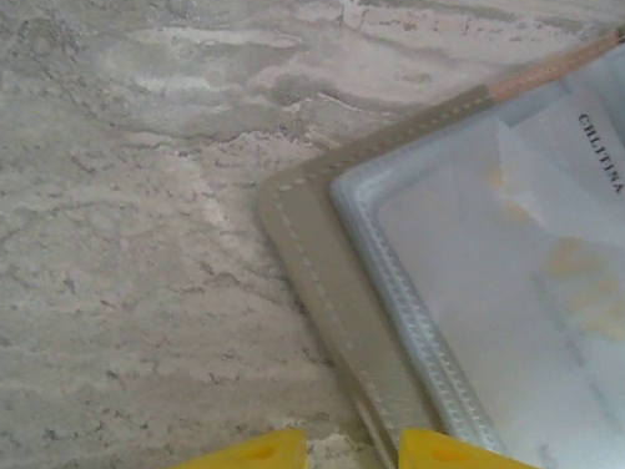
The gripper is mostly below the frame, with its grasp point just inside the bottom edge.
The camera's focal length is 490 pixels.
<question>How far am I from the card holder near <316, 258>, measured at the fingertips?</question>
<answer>around 3.9 cm</answer>
